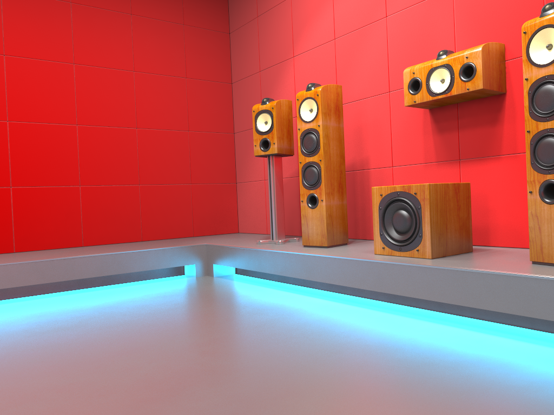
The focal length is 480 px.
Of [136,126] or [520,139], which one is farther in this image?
[136,126]

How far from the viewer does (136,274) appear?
359cm

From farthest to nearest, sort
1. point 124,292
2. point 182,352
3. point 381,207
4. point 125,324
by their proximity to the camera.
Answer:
point 124,292, point 381,207, point 125,324, point 182,352

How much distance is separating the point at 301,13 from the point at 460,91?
184 cm

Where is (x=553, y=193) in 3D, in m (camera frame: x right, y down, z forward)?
(1.13, -0.06, 1.95)

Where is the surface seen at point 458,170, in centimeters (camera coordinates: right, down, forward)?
(106, -22, 281)

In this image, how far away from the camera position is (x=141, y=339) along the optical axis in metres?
2.02

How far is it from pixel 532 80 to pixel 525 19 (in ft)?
2.37

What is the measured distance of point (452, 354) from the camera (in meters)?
1.67

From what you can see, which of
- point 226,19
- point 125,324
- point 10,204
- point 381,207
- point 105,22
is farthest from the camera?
point 226,19

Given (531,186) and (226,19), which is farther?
(226,19)

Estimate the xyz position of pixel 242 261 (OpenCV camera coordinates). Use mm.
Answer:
(-236, 370, 3295)

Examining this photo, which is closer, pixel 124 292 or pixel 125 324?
pixel 125 324

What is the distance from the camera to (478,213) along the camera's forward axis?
2724 millimetres

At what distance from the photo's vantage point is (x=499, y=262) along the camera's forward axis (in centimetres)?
207

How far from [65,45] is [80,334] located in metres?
2.69

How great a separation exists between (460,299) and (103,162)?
124 inches

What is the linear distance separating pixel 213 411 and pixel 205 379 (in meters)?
0.24

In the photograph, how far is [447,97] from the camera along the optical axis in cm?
261

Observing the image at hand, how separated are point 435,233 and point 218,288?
4.90 ft

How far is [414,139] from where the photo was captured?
305cm

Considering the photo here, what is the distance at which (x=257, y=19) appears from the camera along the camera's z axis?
4.40m

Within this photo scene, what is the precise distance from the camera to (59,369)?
1.69 metres
